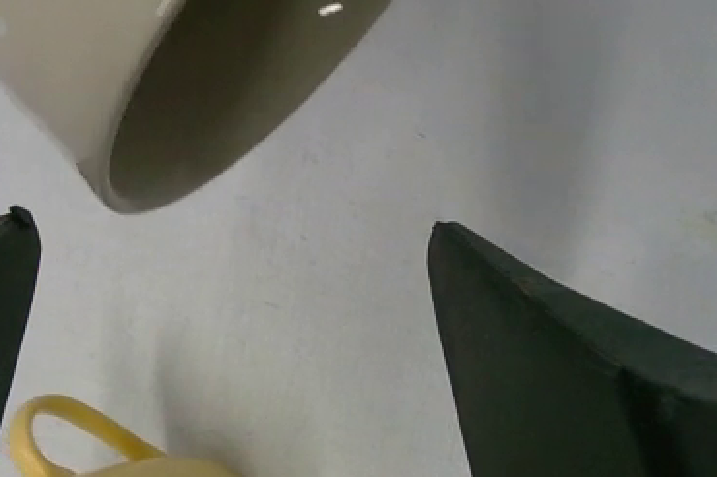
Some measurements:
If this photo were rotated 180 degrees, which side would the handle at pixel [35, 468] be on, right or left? Right.
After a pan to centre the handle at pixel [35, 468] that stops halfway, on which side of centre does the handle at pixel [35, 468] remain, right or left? Left.
